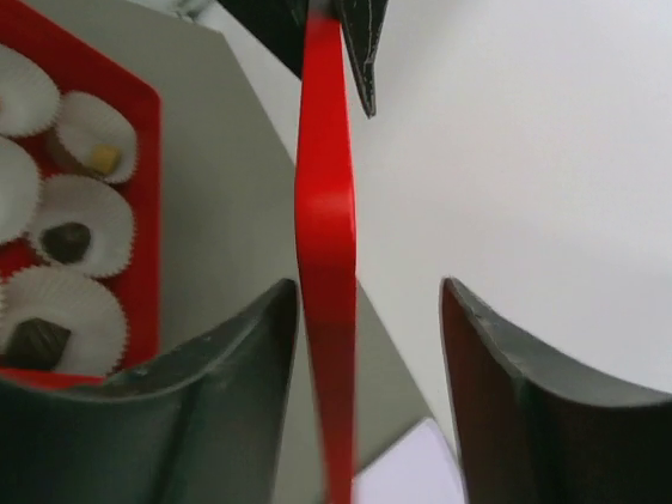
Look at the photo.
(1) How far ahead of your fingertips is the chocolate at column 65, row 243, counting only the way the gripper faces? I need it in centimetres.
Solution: 10.9
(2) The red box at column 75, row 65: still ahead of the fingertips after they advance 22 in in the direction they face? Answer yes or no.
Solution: No.
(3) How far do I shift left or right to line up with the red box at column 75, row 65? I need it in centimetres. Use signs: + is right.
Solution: -22.2
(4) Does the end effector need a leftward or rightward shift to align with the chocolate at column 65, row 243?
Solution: left
